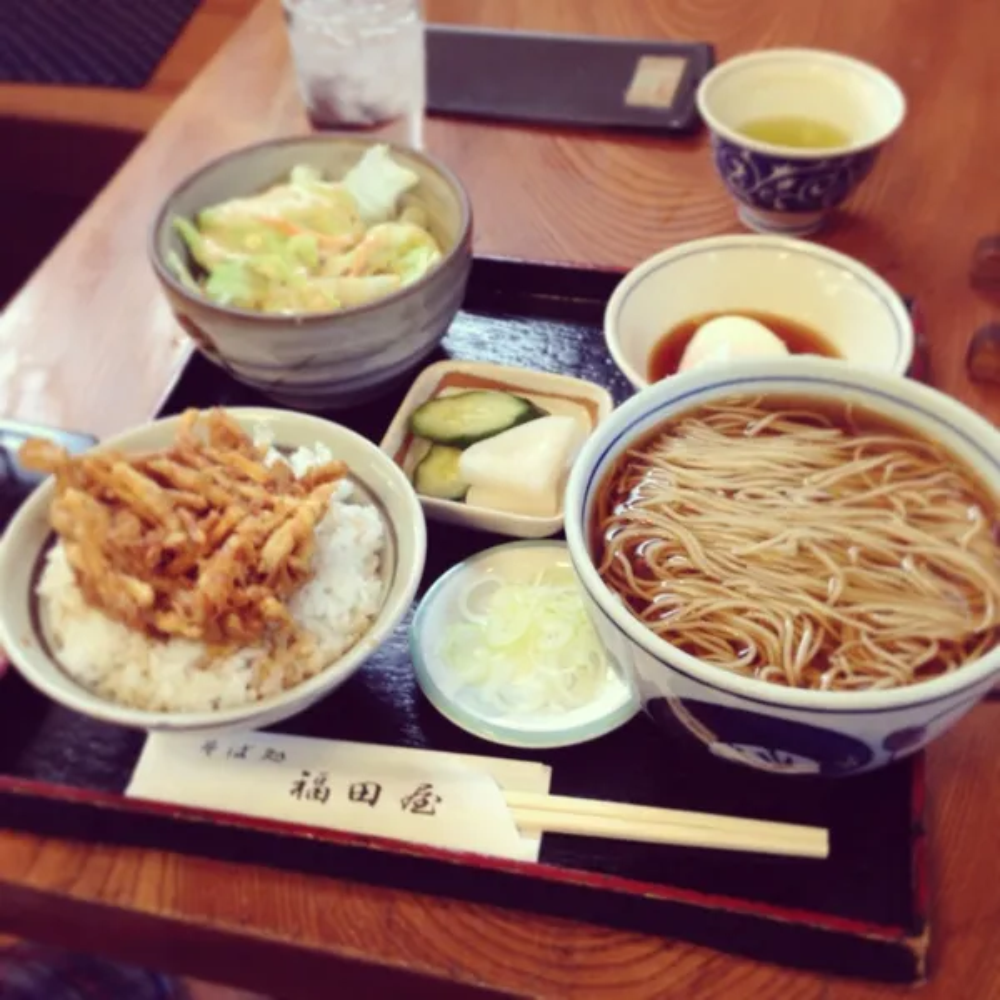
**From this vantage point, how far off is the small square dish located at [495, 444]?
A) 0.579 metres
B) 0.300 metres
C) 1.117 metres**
A

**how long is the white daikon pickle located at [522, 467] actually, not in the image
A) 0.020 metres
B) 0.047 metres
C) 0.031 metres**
B

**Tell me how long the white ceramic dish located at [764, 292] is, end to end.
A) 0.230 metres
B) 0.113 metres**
B

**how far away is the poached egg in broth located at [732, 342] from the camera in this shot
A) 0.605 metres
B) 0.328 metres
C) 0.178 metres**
A

